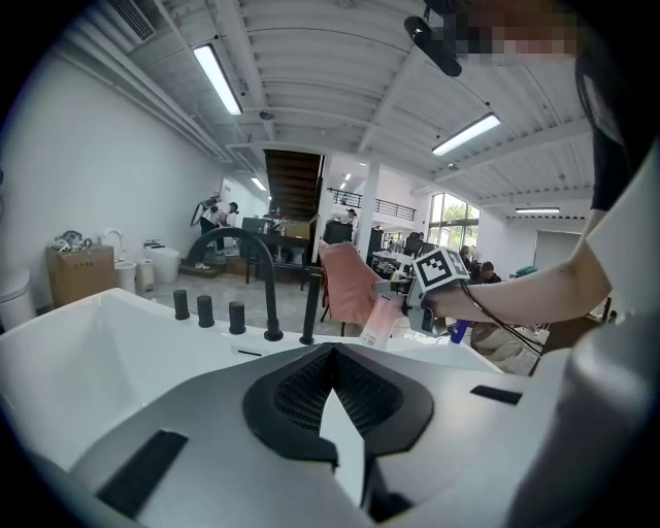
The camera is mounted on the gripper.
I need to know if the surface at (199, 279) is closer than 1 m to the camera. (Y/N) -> N.
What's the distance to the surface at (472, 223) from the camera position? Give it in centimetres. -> Approximately 485.6 cm.
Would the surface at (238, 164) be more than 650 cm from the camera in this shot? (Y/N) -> N.
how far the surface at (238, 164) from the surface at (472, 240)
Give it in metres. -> Approximately 8.363 m.
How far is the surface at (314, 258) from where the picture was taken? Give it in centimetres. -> Approximately 323.7 cm.
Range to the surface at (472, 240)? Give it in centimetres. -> Approximately 491.6 cm.
